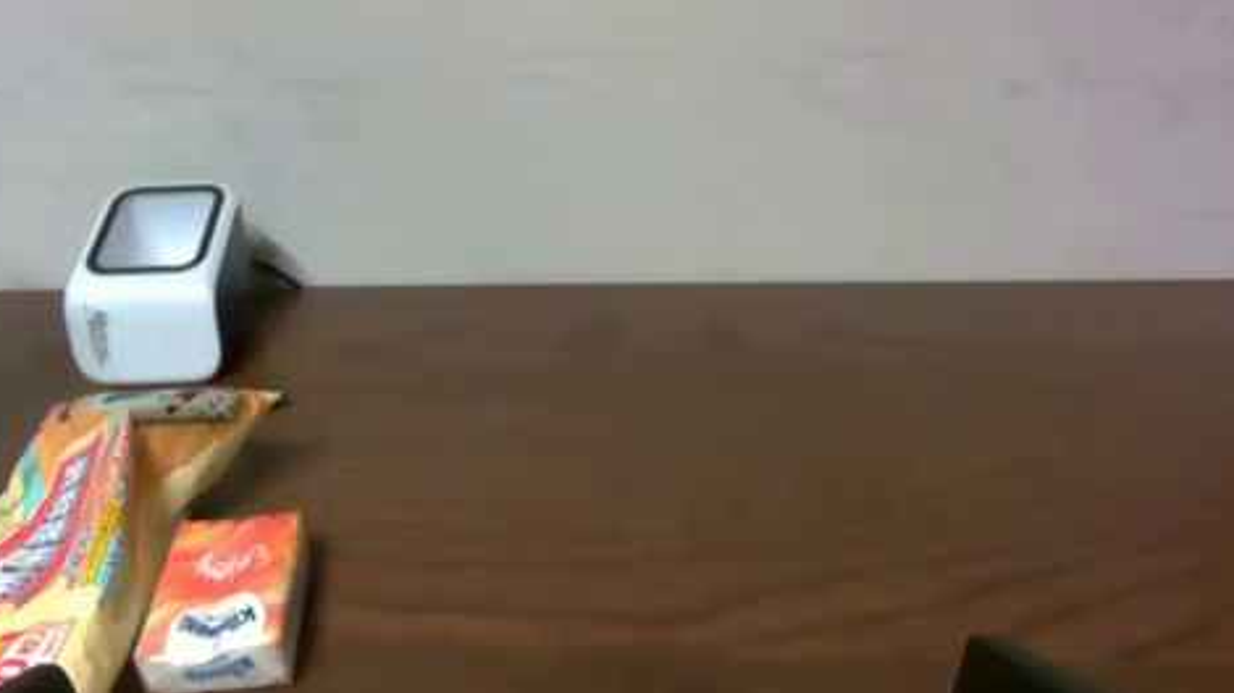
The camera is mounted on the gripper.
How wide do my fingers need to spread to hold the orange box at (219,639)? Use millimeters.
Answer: 53 millimeters
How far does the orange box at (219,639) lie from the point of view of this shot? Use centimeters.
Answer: 29.3 centimeters
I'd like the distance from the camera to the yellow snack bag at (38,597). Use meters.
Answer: 0.296 meters
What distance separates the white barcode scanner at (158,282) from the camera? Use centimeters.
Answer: 48.1 centimeters
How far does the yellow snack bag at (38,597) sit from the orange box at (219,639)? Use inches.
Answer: 2.6 inches
